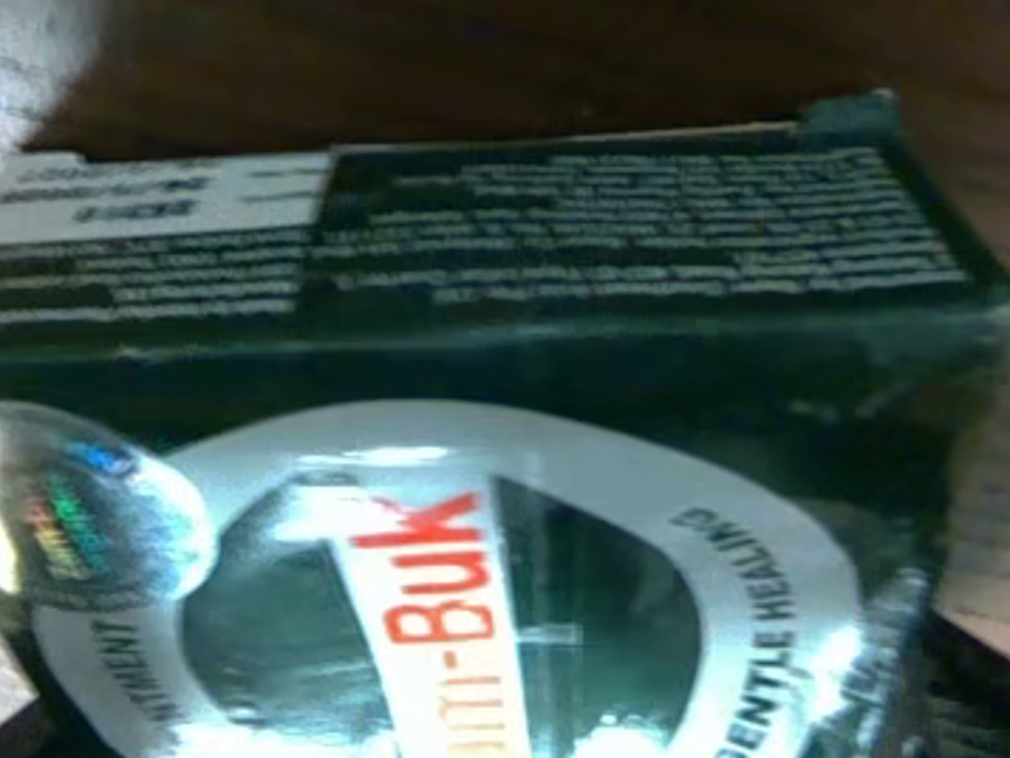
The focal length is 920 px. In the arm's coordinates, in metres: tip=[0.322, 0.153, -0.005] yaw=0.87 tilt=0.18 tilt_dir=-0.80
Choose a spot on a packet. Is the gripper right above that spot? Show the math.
Packet: at (431, 448)
Where the gripper would land: (483, 631)
Gap right in the picture ≈ -0.003 m
Gap up in the picture ≈ 0.050 m
Picture right, in the arm's axes = (cos(yaw), sin(yaw)) = (cos(0.87), sin(0.87)) = (0.645, 0.764)
Picture up, in the arm's axes = (-sin(yaw), cos(yaw)) = (-0.764, 0.645)
Move = gap right · picture right + gap up · picture up = -0.003 · (0.645, 0.764) + 0.050 · (-0.764, 0.645) = (-0.040, 0.030) m
Goal = tip + move = (0.322, 0.153) + (-0.040, 0.030) = (0.282, 0.183) m
Distance to move = √((-0.040)² + 0.030²) = 0.050 m
Lined up (within 0.02 m)? 0.050 ≥ 0.02, so no
